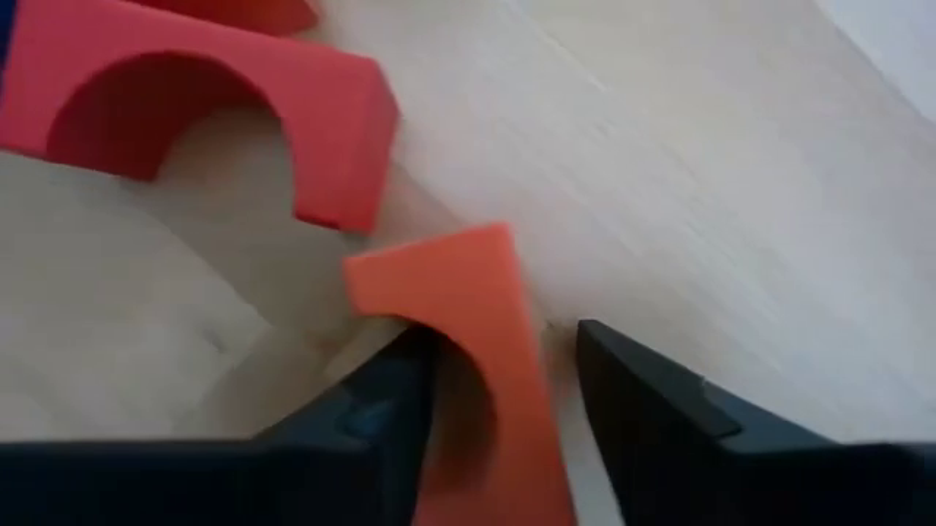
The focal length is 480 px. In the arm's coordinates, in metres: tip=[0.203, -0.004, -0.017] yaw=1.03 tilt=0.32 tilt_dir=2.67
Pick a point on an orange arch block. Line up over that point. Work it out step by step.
Orange arch block: at (440, 282)
Spot straight below the gripper: (512, 342)
Error right in the image: about -0.013 m
Error up in the image: about 0.016 m
Image right, in the arm's axes = (cos(yaw), sin(yaw)) = (cos(1.03), sin(1.03)) = (0.515, 0.857)
Image up, in the arm's axes = (-sin(yaw), cos(yaw)) = (-0.857, 0.515)
Move = error right * image right + error up * image up = -0.013 * (0.515, 0.857) + 0.016 * (-0.857, 0.515) = (-0.020, -0.003) m
Target = tip + move = (0.203, -0.004) + (-0.020, -0.003) = (0.183, -0.007) m
Length of the move = sqrt((-0.020)^2 + (-0.003)^2) = 0.02022 m
Lined up before moving (within 0.02 m)? 0.02022 >= 0.02, so no
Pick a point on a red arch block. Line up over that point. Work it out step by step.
Red arch block: at (125, 67)
Spot straight below the gripper: (512, 342)
Error right in the image: about -0.065 m
Error up in the image: about 0.051 m
Image right, in the arm's axes = (cos(yaw), sin(yaw)) = (cos(1.03), sin(1.03)) = (0.515, 0.857)
Image up, in the arm's axes = (-sin(yaw), cos(yaw)) = (-0.857, 0.515)
Move = error right * image right + error up * image up = -0.065 * (0.515, 0.857) + 0.051 * (-0.857, 0.515) = (-0.077, -0.029) m
Target = tip + move = (0.203, -0.004) + (-0.077, -0.029) = (0.126, -0.033) m
Length of the move = sqrt((-0.077)^2 + (-0.029)^2) = 0.082 m
Lined up before moving (within 0.02 m)? 0.082 >= 0.02, so no
